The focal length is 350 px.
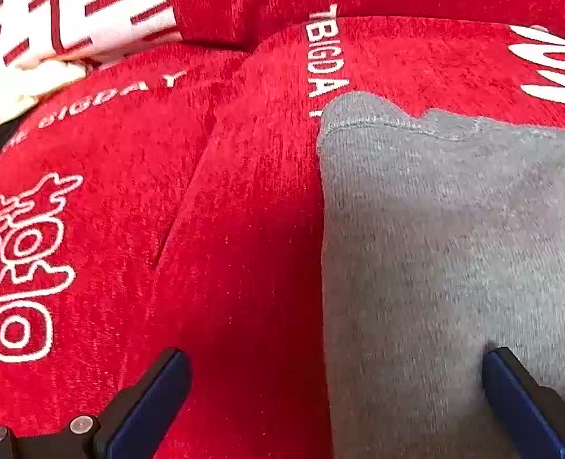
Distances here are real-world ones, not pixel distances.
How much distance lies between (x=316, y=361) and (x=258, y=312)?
0.039 metres

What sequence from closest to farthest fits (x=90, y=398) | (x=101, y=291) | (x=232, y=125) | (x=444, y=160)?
(x=444, y=160), (x=90, y=398), (x=101, y=291), (x=232, y=125)

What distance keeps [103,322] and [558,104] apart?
1.227 feet

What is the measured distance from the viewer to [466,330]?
0.309 feet

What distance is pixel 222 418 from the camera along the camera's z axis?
147 millimetres

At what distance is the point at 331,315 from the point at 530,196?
0.098 m

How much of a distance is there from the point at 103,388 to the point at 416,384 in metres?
0.184

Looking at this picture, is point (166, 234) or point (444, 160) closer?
point (444, 160)

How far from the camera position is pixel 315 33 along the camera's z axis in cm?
33.4

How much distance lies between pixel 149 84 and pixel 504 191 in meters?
0.358

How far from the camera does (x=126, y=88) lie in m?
0.344

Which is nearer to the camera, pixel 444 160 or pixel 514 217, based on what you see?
pixel 514 217

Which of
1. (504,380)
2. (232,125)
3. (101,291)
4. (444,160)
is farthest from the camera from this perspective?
(232,125)

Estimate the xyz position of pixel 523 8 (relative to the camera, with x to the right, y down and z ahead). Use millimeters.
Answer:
(246, -249, 252)

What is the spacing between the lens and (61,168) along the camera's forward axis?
10.98 inches

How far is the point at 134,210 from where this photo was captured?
248mm

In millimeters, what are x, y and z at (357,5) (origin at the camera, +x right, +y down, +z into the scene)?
(71, -240, 311)

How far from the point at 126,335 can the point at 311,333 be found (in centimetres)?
12.2

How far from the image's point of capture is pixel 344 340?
108 mm

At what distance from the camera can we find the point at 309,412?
0.446ft

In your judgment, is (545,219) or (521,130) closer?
(545,219)

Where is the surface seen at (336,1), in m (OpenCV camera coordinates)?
(0.048, -0.245, 0.312)

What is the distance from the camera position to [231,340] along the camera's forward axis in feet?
0.542
